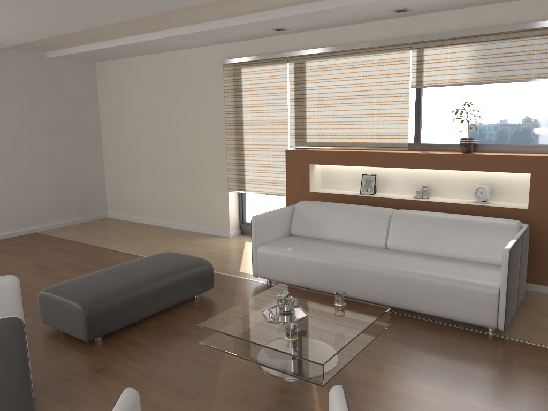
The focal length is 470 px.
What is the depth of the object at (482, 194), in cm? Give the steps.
Endpoints: (472, 193), (492, 193)
Physical size ≈ 18.4 cm
Apparent size = 492 − 472 = 20 px
Depth = focal length × physical size ÷ apparent size = 470 × 18.4 ÷ 20 = 432.4 cm
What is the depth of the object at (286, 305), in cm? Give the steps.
Endpoints: (278, 304), (295, 304)
Physical size ≈ 10.9 cm
Apparent size = 295 − 278 = 17 px
Depth = focal length × physical size ÷ apparent size = 470 × 10.9 ÷ 17 = 301.4 cm
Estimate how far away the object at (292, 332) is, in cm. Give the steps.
Endpoints: (291, 322), (291, 340)
Physical size ≈ 10.3 cm
Apparent size = 340 − 322 = 18 px
Depth = focal length × physical size ÷ apparent size = 470 × 10.3 ÷ 18 = 268.9 cm
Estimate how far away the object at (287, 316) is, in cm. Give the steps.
Endpoints: (262, 314), (308, 314)
Physical size ≈ 29.7 cm
Apparent size = 308 − 262 = 46 px
Depth = focal length × physical size ÷ apparent size = 470 × 29.7 ÷ 46 = 303.5 cm
